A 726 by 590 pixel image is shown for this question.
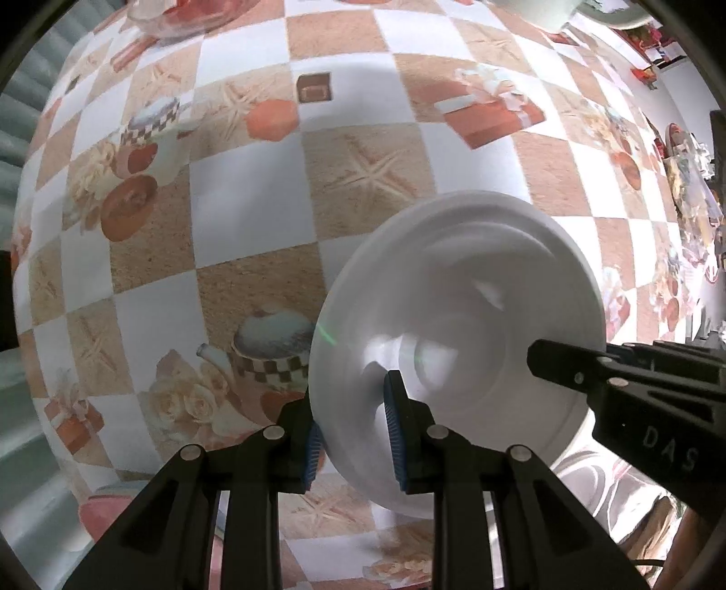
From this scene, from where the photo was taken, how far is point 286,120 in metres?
0.102

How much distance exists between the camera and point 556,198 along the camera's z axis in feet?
0.382

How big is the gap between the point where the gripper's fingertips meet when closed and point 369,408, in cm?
2.1

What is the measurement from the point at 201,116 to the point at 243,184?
0.168 feet

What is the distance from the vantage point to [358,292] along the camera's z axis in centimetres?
9.4

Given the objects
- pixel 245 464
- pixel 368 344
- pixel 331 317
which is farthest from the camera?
pixel 368 344

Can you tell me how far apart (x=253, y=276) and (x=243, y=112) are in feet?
0.263

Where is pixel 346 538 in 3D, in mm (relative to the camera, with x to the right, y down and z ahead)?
(-6, 137, 125)

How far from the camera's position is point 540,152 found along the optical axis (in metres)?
0.114

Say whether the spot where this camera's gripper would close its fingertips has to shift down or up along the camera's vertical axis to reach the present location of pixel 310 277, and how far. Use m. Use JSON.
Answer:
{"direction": "up", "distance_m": 0.047}

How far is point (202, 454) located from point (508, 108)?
0.211 metres

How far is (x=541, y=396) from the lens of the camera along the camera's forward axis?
119 millimetres

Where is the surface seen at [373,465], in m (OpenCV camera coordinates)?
(0.007, 0.061, 0.097)

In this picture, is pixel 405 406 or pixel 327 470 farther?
pixel 327 470

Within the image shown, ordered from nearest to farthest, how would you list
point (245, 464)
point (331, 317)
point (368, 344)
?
point (245, 464)
point (331, 317)
point (368, 344)

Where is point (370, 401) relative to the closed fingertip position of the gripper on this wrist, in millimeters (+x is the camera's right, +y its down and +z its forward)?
(6, 4, -17)

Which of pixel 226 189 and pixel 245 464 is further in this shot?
pixel 226 189

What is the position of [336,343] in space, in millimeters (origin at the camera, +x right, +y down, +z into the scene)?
(-7, 12, 92)

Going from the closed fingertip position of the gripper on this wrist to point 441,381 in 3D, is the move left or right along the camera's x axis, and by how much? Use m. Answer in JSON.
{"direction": "right", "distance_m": 0.042}

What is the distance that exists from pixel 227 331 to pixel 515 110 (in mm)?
191

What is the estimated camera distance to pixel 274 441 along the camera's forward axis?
74mm

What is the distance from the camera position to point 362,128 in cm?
10.5

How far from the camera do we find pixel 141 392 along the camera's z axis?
104mm

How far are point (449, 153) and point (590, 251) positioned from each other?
0.104 m

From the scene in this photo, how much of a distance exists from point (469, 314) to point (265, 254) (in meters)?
0.096

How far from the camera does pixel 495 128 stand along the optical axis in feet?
0.363
